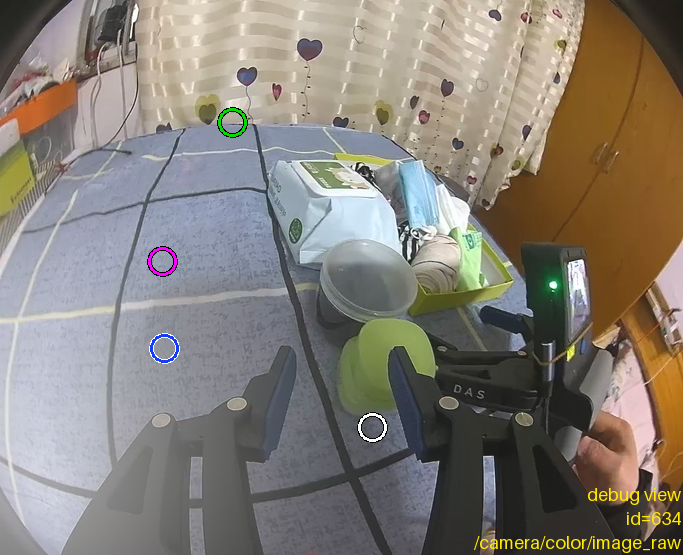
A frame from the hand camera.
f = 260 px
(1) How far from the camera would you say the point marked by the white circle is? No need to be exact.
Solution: 7 inches
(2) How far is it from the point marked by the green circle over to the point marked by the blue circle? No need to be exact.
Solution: 21 inches
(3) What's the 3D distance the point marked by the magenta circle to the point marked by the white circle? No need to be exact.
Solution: 9 inches
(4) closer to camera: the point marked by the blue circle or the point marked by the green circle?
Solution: The point marked by the blue circle
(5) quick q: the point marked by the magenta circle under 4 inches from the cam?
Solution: Nope
